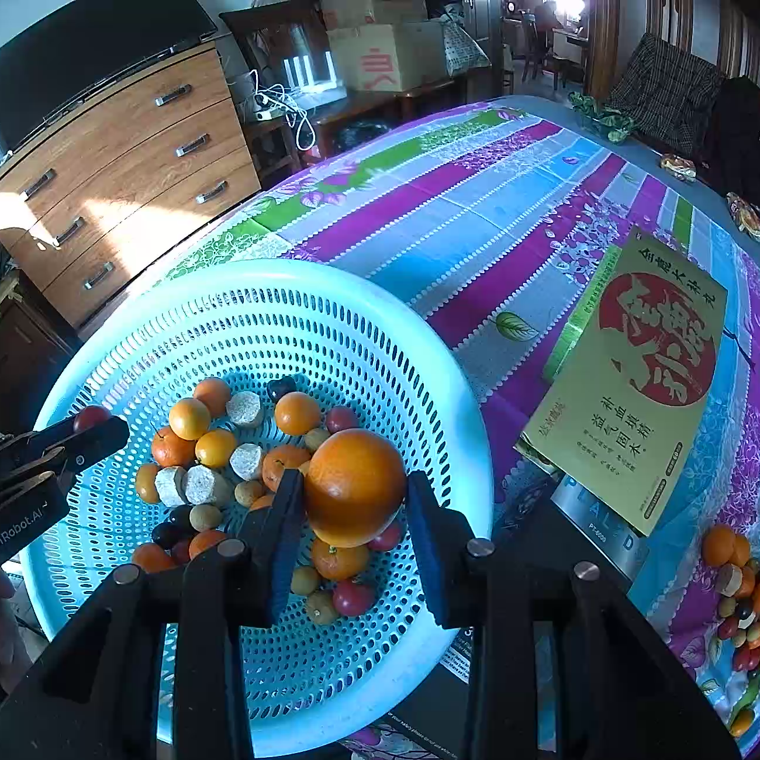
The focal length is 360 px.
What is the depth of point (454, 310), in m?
0.37
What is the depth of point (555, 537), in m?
0.17
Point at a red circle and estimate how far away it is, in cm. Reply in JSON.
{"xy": [643, 375], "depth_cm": 19.3}
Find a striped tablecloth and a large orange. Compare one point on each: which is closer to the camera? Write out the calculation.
Striped tablecloth: at (473, 193), depth ≈ 47.0 cm
Large orange: at (355, 486), depth ≈ 10.4 cm
Comparison: 10.4 < 47.0
Closer to the camera: large orange
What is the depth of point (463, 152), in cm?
54.4
